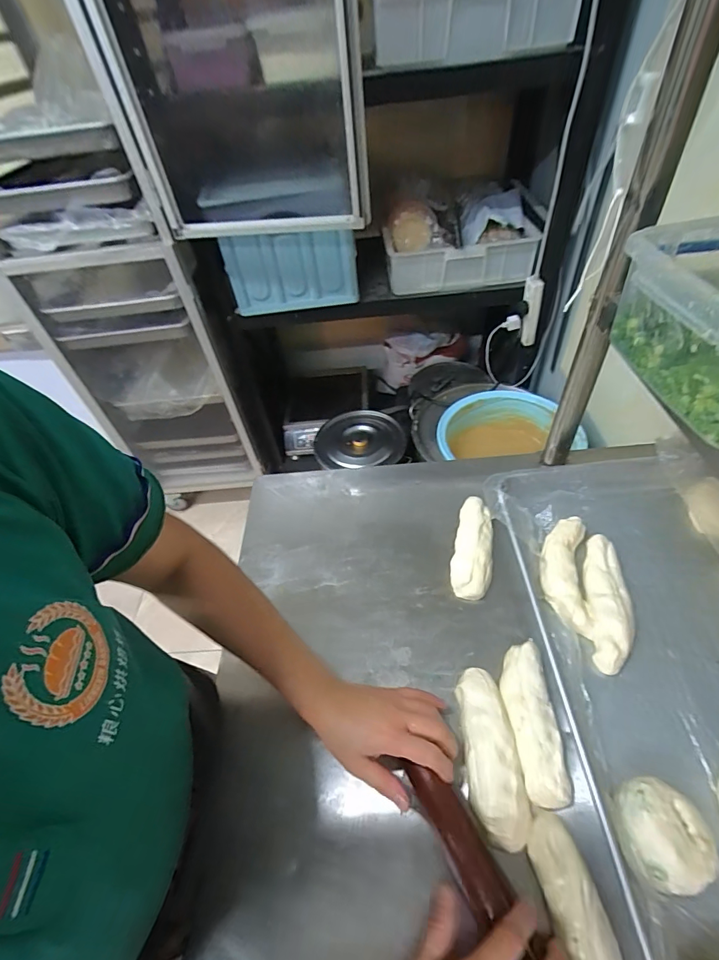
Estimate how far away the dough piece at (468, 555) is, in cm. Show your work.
Edges: (472, 496), (470, 602)
Physical span ~ 15.1 cm
Span in the image = sqrt((472 - 470)**2 + (602 - 496)**2) = 106 px
Focal length ~ 420 px
Distance = focal length * physical span / span in the image = 420 * 15.1 / 106 = 59.8 cm
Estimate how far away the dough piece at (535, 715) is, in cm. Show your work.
Edges: (512, 646), (556, 811)
Physical span ~ 18.4 cm
Span in the image = sqrt((556 - 512)**2 + (811 - 646)**2) = 171 px
Distance = focal length * physical span / span in the image = 420 * 18.4 / 171 = 45.2 cm
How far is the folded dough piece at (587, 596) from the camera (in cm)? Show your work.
Edges: (562, 519), (611, 676)
Physical span ~ 21.4 cm
Span in the image = sqrt((611 - 562)**2 + (676 - 519)**2) = 164 px
Distance = focal length * physical span / span in the image = 420 * 21.4 / 164 = 54.8 cm
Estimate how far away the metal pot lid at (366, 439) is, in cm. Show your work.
Edges: (313, 445), (407, 433)
Physical span ~ 33.0 cm
Span in the image = sqrt((407 - 313)**2 + (445 - 433)**2) = 95 px
Distance = focal length * physical span / span in the image = 420 * 33.0 / 95 = 145.9 cm
